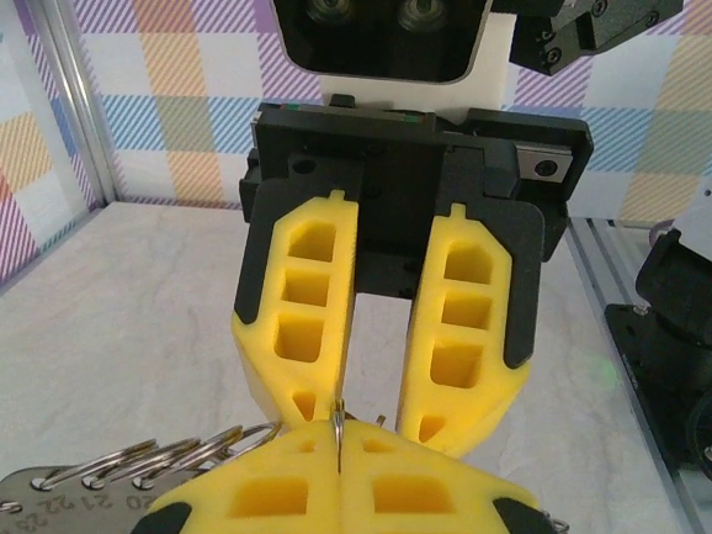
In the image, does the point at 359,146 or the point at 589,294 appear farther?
the point at 589,294

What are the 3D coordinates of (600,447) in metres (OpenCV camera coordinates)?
(0.205, 0.151, 0.413)

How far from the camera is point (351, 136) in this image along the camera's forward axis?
12.6 cm

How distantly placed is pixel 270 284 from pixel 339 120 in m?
0.05

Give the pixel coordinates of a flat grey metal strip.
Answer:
[58,491]

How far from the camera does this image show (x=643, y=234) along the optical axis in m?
0.69

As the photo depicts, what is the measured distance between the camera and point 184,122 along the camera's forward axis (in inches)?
29.27

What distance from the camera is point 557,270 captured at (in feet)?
2.04

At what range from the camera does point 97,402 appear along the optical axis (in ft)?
1.46

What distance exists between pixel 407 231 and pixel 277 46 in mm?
602

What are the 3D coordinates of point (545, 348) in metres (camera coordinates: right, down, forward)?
(0.196, 0.084, 0.508)

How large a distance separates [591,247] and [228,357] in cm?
49.7

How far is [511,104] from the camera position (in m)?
0.66

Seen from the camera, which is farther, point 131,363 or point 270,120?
point 131,363

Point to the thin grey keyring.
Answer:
(336, 424)

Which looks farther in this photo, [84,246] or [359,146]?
[84,246]

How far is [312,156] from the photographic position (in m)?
0.13

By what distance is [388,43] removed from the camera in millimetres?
101

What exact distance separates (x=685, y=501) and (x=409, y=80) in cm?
41.9
